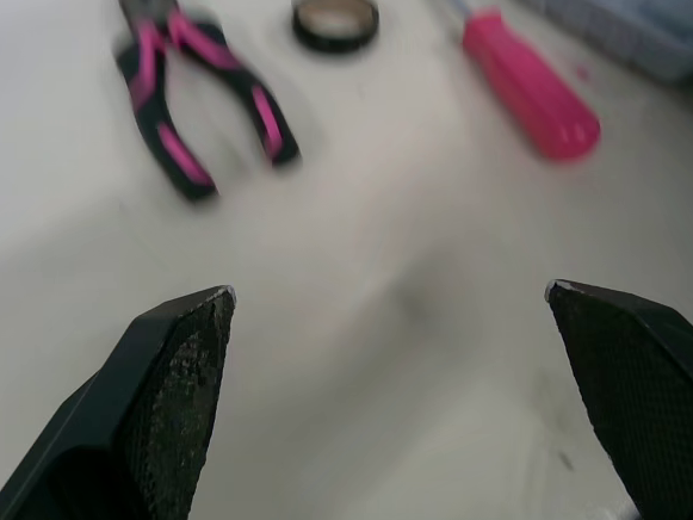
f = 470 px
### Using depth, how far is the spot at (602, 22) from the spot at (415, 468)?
21 centimetres.

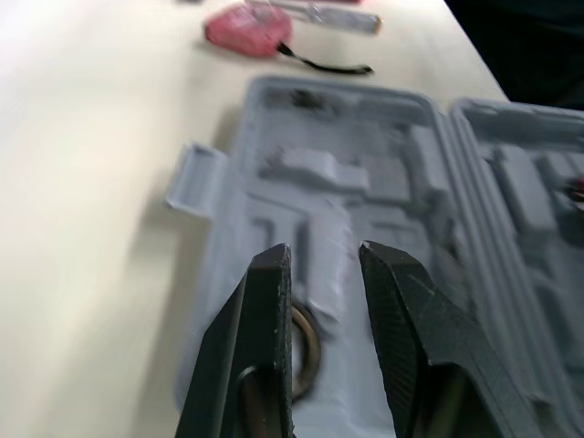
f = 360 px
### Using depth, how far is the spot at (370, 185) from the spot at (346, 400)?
11 centimetres.

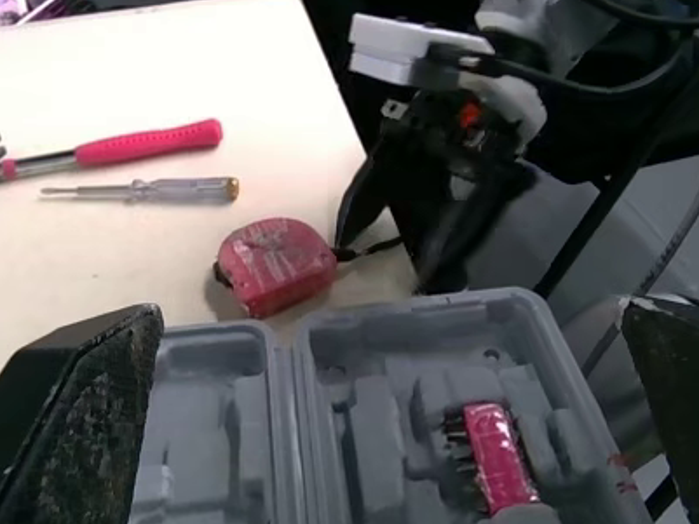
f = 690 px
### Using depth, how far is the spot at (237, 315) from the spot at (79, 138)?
23 centimetres.

